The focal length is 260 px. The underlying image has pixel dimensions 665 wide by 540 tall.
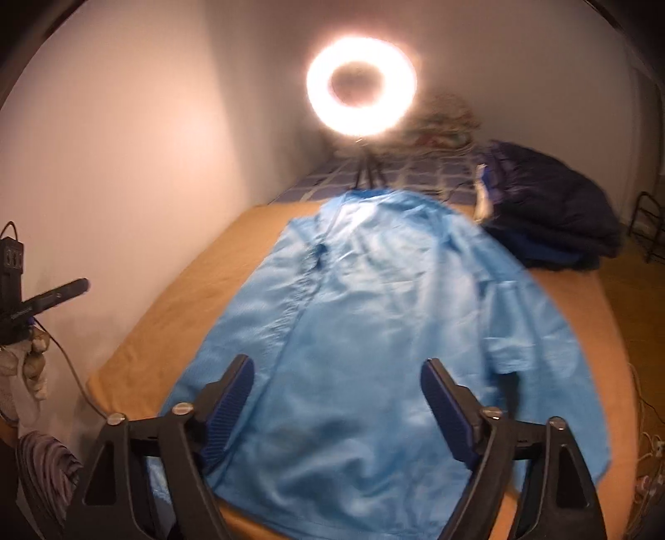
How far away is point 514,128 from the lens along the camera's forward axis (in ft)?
3.441

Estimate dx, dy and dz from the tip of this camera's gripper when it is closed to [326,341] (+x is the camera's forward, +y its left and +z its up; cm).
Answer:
(20.7, 1.0, -4.3)

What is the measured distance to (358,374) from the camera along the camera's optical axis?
0.957ft

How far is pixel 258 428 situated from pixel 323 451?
0.084 metres

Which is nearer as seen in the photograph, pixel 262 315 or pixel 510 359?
pixel 510 359

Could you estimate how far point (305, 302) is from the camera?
394 millimetres

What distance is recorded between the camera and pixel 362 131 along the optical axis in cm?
65.4

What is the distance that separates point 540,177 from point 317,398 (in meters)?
0.497

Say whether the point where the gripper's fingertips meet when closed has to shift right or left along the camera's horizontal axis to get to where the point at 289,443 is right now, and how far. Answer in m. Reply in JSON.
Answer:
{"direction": "left", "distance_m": 0.048}

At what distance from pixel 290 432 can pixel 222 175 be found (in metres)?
0.770

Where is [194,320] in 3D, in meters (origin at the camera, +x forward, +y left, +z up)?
(0.426, 0.258, -0.073)

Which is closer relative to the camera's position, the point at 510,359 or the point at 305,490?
the point at 305,490

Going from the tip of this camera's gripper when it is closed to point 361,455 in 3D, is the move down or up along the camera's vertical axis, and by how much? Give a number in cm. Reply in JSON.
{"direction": "down", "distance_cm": 14.0}

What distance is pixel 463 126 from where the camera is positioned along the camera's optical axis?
0.908 meters

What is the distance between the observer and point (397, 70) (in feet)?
1.703

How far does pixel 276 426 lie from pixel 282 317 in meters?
0.167

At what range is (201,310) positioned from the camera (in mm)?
444

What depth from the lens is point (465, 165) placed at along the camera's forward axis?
0.856 meters

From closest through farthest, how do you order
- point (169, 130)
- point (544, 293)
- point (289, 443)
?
point (289, 443), point (544, 293), point (169, 130)

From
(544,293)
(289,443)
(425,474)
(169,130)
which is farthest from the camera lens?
(169,130)

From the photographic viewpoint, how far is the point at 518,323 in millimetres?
284

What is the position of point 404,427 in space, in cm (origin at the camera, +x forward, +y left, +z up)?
(22.9, -7.5, -15.2)

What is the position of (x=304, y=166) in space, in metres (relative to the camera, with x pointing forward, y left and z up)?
(1.054, 0.125, 0.514)

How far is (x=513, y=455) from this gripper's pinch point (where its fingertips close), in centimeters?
9.8

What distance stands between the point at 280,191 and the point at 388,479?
996 mm

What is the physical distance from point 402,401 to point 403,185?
2.314 feet
